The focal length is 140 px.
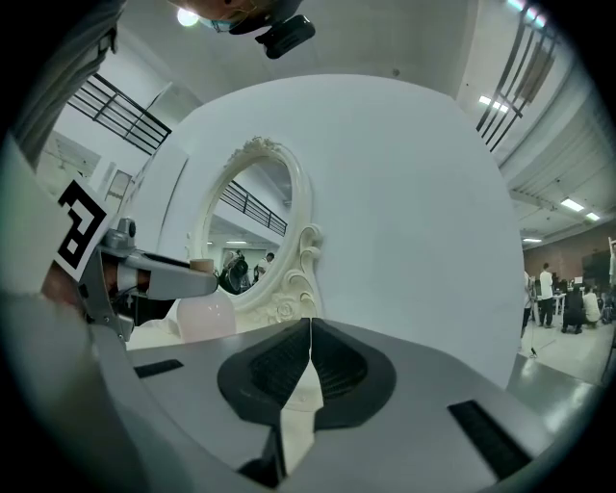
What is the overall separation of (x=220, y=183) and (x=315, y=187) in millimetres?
471

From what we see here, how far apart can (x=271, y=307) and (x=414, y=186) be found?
544mm

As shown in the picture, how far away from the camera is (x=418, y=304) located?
29.7 centimetres

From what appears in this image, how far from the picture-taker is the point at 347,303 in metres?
0.353

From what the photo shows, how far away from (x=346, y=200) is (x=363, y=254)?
167mm

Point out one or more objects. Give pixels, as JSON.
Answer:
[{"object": "bottle", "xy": [207, 313]}]

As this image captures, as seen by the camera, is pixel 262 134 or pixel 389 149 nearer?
pixel 389 149

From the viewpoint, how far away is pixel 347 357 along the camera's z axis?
2.57 inches

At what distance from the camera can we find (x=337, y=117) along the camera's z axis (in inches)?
19.33

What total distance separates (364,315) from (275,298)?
0.238m

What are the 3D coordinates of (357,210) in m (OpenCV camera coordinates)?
(0.136, -0.103, 0.397)

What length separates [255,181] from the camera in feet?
1.852

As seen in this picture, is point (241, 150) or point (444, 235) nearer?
point (444, 235)

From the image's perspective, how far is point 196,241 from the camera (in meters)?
0.542

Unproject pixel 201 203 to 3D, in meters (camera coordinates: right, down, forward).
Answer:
(-0.517, -0.204, 0.584)

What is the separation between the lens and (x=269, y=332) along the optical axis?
8.2cm

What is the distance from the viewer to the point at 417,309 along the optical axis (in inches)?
11.63
